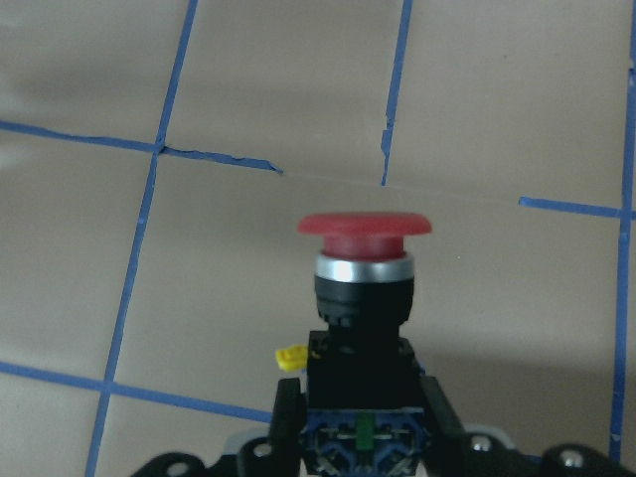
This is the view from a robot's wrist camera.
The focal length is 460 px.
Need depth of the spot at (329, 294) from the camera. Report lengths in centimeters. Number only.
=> 12.9
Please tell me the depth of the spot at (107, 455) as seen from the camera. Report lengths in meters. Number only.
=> 0.443
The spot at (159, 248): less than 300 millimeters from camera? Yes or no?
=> No
